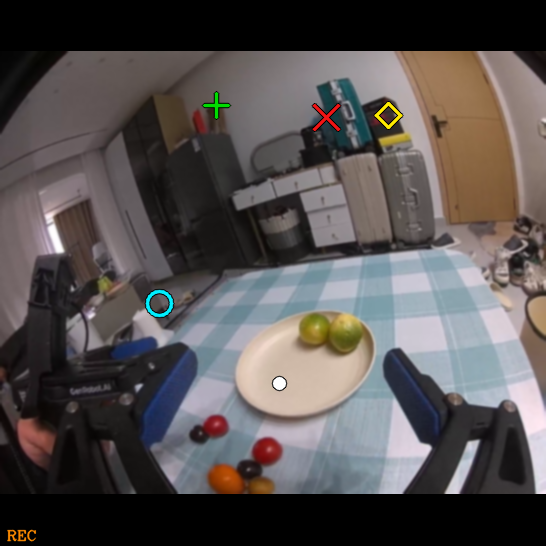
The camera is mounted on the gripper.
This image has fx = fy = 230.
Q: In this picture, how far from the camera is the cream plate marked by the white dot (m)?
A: Approximately 0.30 m
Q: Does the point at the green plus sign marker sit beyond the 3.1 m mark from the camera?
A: No
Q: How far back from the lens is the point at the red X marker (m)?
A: Approximately 1.78 m
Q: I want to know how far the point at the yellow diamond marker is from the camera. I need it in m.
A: Approximately 1.32 m
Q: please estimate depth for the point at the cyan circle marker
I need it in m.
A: Approximately 1.82 m
